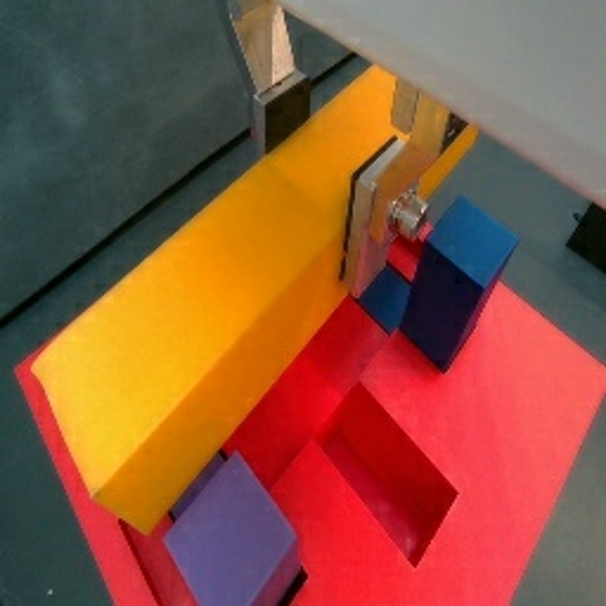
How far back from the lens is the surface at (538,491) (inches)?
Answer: 6.6 in.
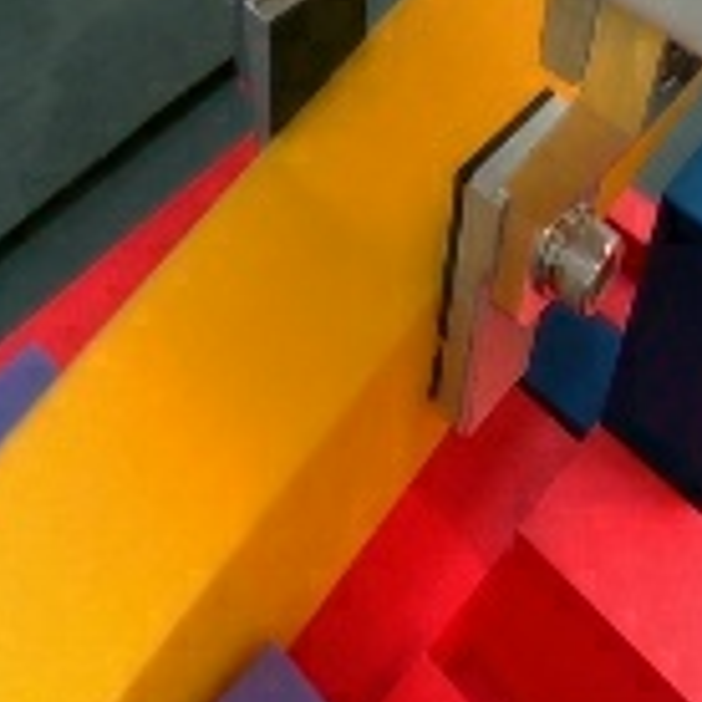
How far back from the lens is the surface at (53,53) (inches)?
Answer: 13.1 in.
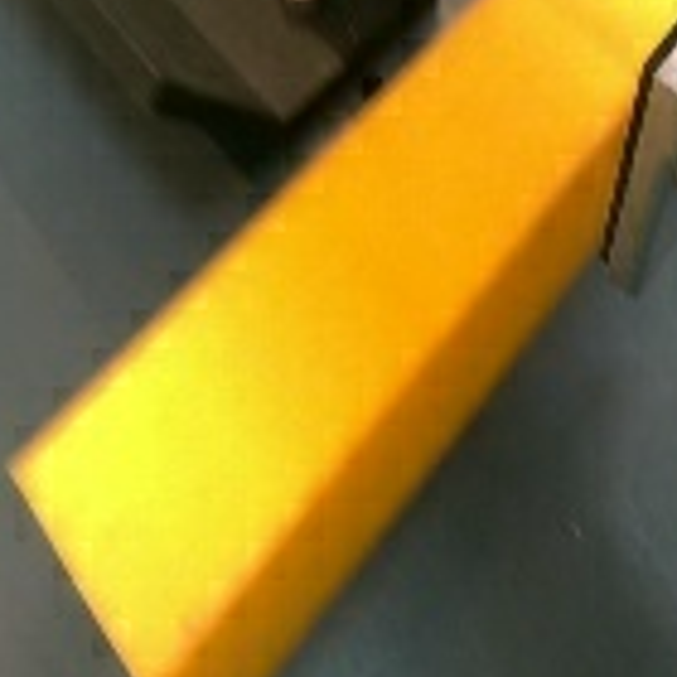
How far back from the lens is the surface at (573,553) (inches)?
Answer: 5.8 in.
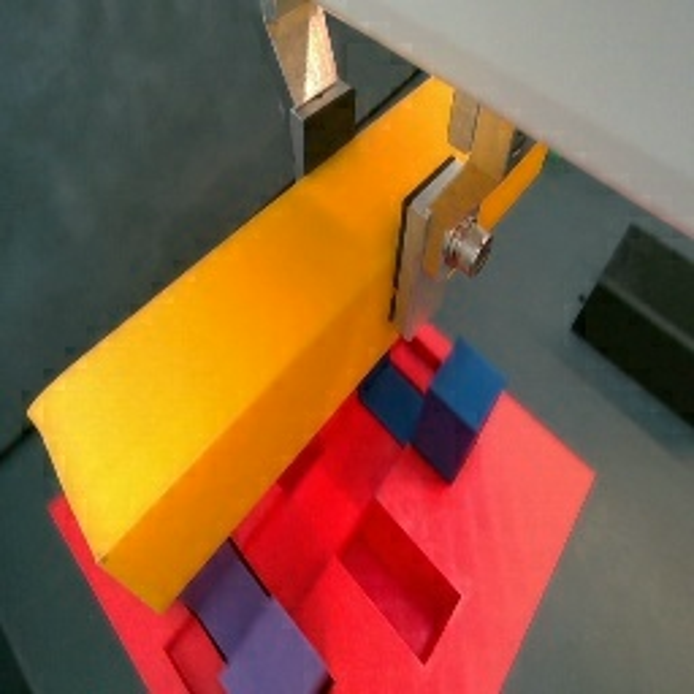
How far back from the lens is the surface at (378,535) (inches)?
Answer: 10.6 in.
